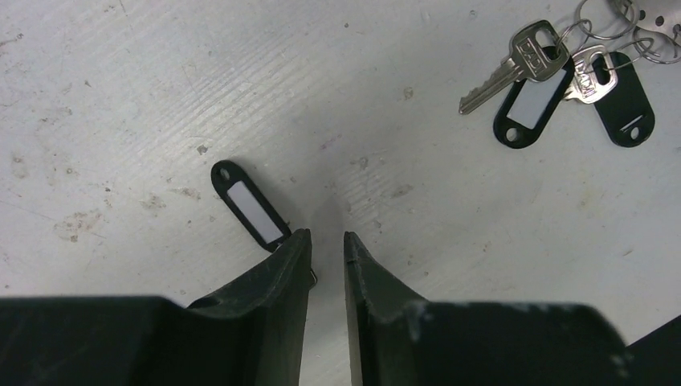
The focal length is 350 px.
- Panning which way, right or left, would be sensible if you want the black tag near x=524, y=114 centred in the shot?
= right
- Where should a robot be, left or right of the silver key near x=528, y=64, to push it away from the side edge of the picture it's nearest?
= right
- If the gripper's shell got scuffed by the black tag near x=524, y=114, which side, left or right in the camera's view, would the scuff most likely be on?
= right
- If the image were mirrored left to right before planning, on which side, right or left, would the silver key near x=528, y=64 appear?
= left
